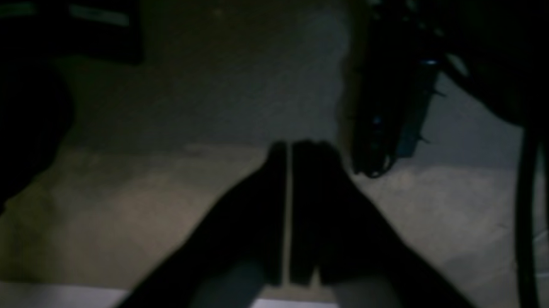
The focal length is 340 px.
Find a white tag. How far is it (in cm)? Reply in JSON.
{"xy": [87, 13], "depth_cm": 53.3}
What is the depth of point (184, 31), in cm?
58.4
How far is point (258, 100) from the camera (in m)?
0.665
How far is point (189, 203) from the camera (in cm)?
83.1
